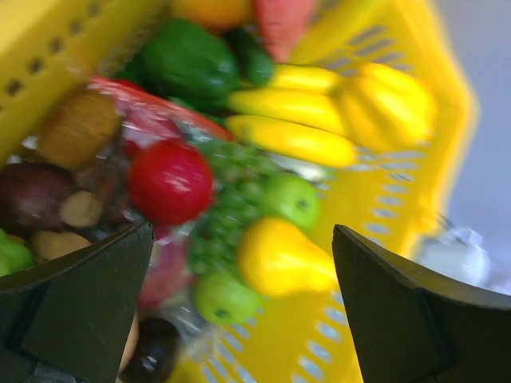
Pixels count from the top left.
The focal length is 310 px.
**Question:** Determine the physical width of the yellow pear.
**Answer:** 3 inches

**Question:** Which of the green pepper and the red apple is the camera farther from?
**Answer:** the green pepper

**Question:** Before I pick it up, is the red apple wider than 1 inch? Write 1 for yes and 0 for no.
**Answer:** 1

